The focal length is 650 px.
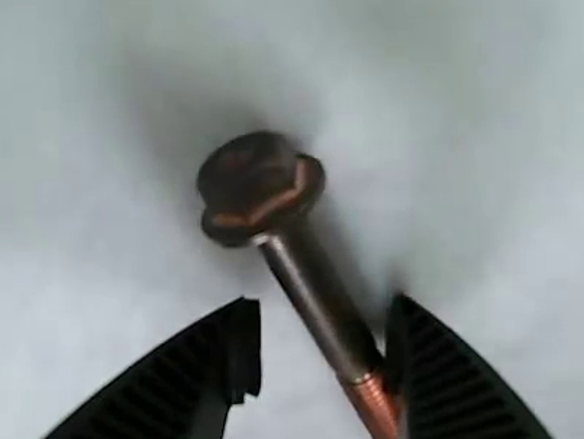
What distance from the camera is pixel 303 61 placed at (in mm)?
104

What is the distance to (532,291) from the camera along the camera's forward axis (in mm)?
123

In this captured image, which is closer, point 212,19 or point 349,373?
point 212,19

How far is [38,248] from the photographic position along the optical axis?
132 mm

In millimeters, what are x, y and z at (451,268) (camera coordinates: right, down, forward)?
(30, 9, 124)

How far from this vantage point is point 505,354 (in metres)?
0.13

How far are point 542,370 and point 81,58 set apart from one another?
0.10 m

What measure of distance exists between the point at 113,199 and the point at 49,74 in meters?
0.02

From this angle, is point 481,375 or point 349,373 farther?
point 349,373

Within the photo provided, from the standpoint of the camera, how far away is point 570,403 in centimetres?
13.4

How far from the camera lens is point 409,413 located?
0.10 metres

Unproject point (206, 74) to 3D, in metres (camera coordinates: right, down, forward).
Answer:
(-0.014, -0.024, 0.106)

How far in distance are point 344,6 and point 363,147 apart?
24mm

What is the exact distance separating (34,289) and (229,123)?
0.06m

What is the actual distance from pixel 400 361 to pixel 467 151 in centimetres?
3.8

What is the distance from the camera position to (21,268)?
13.6 centimetres

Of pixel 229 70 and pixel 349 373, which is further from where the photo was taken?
pixel 349 373

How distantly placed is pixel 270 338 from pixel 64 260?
45 millimetres

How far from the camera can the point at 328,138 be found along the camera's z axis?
111mm

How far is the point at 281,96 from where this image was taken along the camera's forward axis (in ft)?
0.35

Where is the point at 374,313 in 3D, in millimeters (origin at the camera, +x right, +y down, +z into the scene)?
(17, 20, 135)
